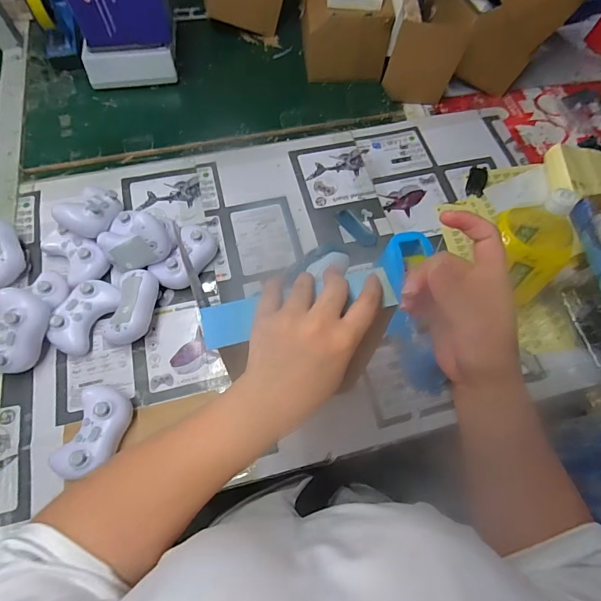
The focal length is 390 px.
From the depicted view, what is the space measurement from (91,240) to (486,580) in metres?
0.625

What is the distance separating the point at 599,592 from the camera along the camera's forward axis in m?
0.243

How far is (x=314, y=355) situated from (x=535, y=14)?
0.865 metres

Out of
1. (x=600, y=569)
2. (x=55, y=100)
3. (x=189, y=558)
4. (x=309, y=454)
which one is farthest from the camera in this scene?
(x=55, y=100)

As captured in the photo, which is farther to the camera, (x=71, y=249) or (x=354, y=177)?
(x=354, y=177)

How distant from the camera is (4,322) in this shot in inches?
19.85

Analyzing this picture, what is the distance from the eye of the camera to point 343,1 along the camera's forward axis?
0.808 metres

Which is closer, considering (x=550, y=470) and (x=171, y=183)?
(x=550, y=470)

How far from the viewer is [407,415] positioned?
53.1 centimetres

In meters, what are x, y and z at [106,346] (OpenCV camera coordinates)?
(-0.289, 0.069, 0.579)

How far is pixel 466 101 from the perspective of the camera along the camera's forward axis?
82.8 centimetres

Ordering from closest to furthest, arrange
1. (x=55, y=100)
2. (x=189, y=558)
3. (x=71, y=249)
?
(x=189, y=558) → (x=71, y=249) → (x=55, y=100)

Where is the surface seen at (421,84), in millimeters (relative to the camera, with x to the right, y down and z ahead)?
(238, -426, 764)

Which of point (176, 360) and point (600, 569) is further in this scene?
point (176, 360)

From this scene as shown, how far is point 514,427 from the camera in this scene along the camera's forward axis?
27.4cm

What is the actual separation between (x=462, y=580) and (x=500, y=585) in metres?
0.026

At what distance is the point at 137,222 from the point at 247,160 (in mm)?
274

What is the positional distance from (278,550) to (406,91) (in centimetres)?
82.3

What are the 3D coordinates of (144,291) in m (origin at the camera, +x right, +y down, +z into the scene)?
(-0.223, -0.013, 0.555)

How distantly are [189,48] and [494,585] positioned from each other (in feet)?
3.475

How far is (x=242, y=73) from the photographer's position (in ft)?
2.796

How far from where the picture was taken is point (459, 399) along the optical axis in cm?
29.5

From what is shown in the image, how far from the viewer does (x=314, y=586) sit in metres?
0.202
